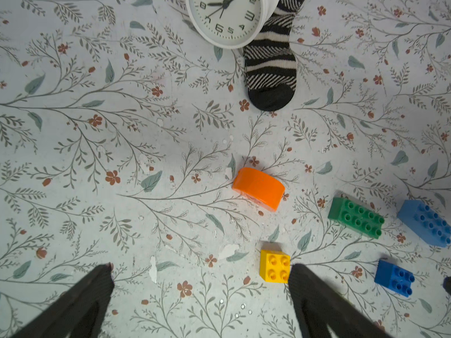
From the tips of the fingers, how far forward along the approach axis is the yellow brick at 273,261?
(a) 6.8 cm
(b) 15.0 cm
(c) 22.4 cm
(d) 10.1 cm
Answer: (d) 10.1 cm
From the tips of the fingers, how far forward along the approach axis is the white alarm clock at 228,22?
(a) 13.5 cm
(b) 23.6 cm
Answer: (b) 23.6 cm
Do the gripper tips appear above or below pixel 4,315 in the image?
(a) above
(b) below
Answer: (a) above
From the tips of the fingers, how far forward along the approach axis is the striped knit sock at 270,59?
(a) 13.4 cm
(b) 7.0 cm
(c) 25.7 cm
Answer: (c) 25.7 cm
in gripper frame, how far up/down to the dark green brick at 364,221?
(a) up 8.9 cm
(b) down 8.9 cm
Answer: (b) down 8.9 cm
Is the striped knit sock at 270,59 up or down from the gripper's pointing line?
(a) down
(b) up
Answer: (b) up
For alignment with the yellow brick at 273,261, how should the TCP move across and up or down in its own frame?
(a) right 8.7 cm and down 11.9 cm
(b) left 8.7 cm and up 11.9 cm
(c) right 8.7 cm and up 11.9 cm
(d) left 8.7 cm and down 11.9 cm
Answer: (a) right 8.7 cm and down 11.9 cm
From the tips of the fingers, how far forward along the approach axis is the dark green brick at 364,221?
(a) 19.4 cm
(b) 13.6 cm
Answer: (b) 13.6 cm
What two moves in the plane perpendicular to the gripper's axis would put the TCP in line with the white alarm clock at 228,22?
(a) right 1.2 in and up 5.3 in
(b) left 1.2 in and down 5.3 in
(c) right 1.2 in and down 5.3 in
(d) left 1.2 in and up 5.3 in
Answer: (a) right 1.2 in and up 5.3 in
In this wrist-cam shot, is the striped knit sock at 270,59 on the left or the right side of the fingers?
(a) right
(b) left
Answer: (a) right
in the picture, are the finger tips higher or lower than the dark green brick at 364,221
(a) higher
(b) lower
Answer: (b) lower
